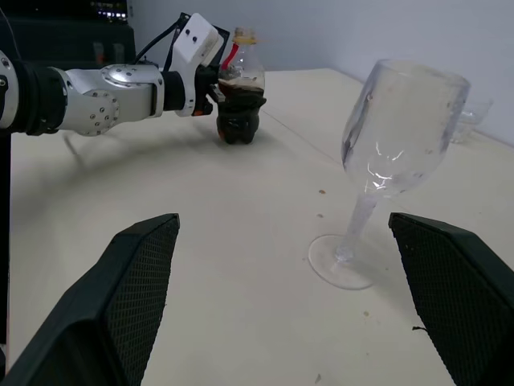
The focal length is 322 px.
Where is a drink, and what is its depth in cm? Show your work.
Position in the image: (240, 90)
Endpoints: (237, 28), (242, 142)
Apparent span = sqrt((242 - 237)^2 + (142 - 28)^2) = 114 px
Physical span: about 14.8 cm
Distance from the camera = focal length * physical span / apparent span = 322 * 14.8 / 114 = 41.8 cm
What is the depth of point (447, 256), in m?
0.075
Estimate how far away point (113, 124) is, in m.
0.357
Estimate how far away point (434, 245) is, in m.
0.080
